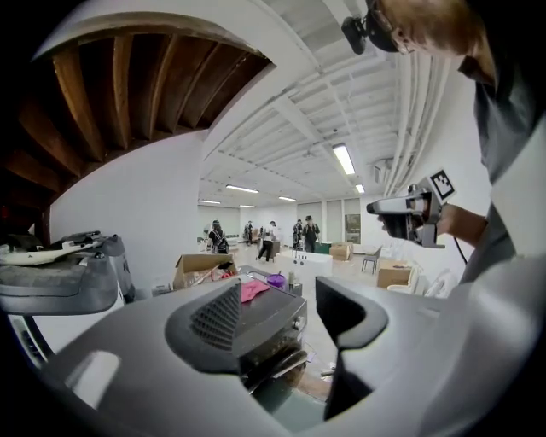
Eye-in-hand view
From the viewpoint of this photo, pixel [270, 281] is 1030 millimeters away.
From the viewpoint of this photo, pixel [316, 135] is 1647 millimeters away.
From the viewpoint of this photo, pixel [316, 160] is 2600 millimeters away.
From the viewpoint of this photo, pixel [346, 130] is 1583 millimeters away.
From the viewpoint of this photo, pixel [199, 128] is 1323 millimeters away.
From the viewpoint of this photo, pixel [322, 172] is 3249 millimeters away.
